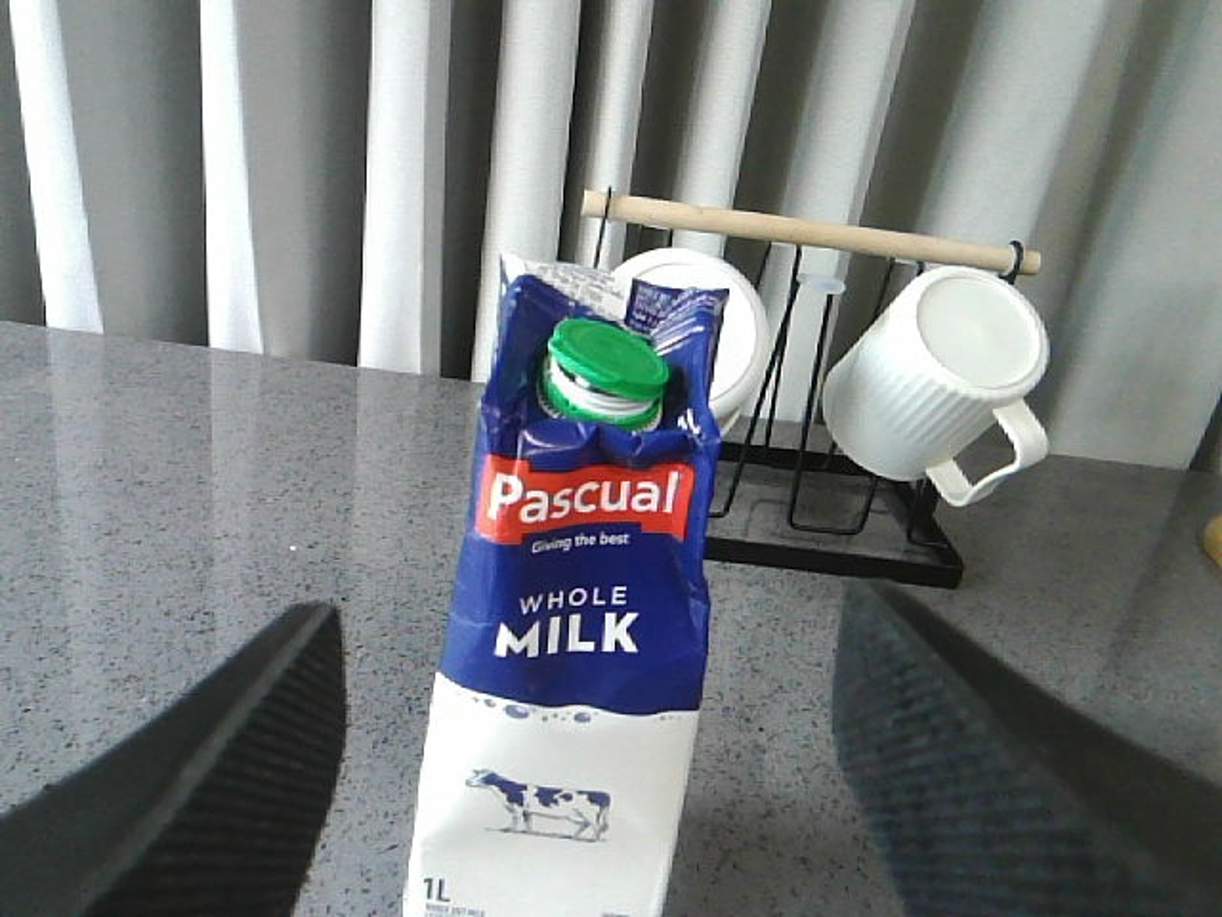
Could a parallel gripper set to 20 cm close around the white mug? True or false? true
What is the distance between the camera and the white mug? 44 cm
